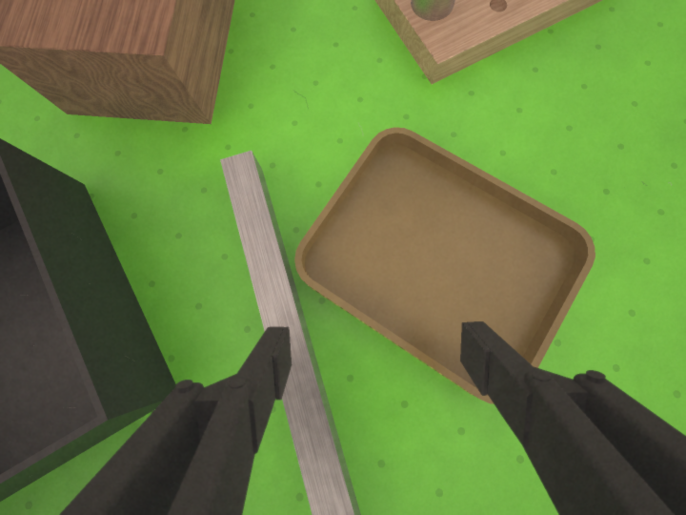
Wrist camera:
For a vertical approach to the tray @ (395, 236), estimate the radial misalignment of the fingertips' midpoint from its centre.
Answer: approx. 2.5 inches
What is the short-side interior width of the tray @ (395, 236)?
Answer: approx. 4.2 inches
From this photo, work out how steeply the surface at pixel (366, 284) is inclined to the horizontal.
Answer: approx. 0°
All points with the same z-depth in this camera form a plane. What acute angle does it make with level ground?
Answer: approx. 12°
